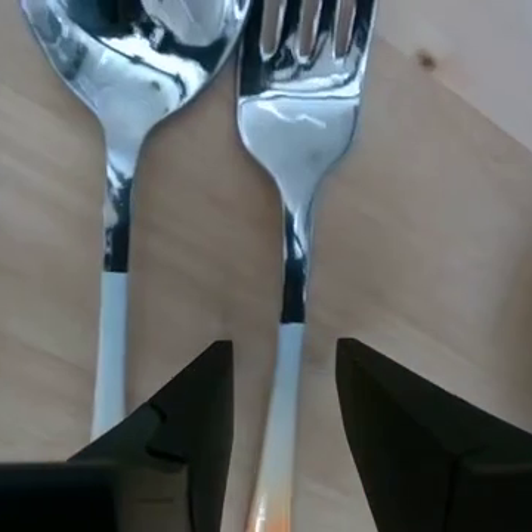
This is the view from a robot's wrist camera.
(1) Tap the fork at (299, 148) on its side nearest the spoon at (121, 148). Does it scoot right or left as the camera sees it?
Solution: Right.
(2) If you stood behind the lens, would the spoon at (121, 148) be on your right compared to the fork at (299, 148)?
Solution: No.
